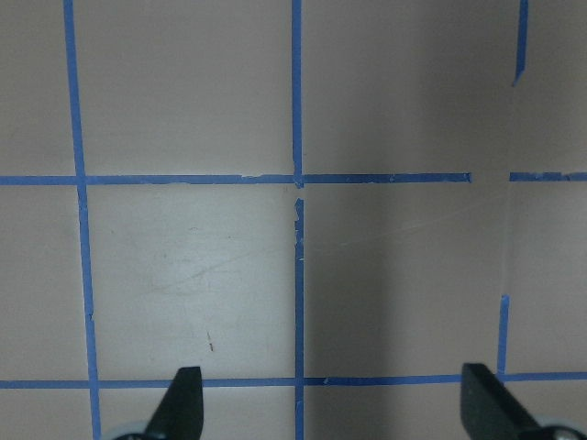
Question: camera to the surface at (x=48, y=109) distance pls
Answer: 455 millimetres from the camera.

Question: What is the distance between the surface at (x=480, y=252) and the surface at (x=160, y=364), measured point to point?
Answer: Around 390 millimetres.

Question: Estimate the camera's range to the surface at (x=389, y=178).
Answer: Looks like 471 millimetres.

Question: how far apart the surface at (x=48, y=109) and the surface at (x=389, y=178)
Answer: 376 millimetres or so.

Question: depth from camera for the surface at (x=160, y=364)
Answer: Somewhere near 496 millimetres.

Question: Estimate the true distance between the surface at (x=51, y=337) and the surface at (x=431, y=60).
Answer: Close to 526 millimetres.

